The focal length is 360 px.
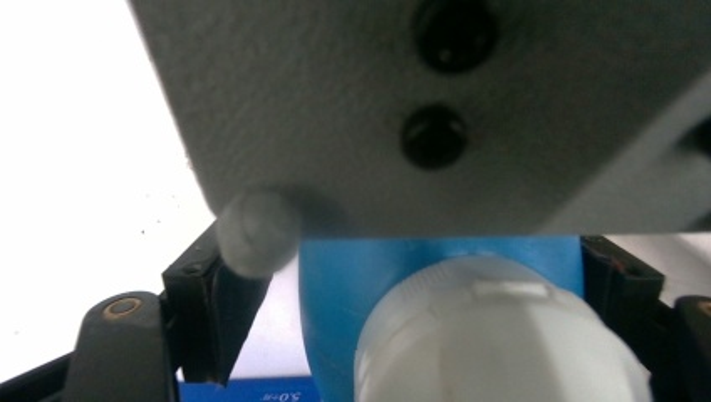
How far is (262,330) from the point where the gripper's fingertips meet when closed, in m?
0.265

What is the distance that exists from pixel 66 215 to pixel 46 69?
119 mm

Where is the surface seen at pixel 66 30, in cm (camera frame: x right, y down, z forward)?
(-22.6, -13.4, 28.2)

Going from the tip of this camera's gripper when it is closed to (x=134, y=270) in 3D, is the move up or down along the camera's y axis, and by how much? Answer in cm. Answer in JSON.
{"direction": "down", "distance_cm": 5.5}

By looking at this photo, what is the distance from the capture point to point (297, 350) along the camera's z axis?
1.108 ft

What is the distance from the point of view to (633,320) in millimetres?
75

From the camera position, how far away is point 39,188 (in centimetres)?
30.2

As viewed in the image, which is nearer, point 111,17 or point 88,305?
point 111,17

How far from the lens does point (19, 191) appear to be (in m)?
0.301

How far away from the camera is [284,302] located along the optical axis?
1.079 ft

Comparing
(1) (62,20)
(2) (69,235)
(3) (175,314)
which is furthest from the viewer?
(2) (69,235)

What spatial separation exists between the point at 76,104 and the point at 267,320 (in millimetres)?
241

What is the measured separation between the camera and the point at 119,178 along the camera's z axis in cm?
30.3

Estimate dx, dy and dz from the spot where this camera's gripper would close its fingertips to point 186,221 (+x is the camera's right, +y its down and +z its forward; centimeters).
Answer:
(-15.5, 1.1, 20.0)

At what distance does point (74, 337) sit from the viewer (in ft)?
1.069

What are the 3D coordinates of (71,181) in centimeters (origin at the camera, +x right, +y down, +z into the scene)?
(-23.7, -1.6, 30.2)

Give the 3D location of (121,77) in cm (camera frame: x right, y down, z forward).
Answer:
(-18.7, -9.9, 29.0)

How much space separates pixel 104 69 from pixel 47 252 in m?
0.165

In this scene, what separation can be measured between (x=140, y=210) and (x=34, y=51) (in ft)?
0.478

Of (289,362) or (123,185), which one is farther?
(289,362)

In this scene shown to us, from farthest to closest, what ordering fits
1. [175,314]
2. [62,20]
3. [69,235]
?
[69,235], [62,20], [175,314]

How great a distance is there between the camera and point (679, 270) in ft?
1.120

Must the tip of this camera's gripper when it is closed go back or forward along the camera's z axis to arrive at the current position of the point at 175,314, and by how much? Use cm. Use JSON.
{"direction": "back", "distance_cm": 3.9}

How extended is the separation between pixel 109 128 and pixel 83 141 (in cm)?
2.5

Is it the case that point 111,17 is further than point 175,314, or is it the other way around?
point 111,17

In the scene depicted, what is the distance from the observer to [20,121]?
0.958ft

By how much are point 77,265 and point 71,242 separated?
0.021 meters
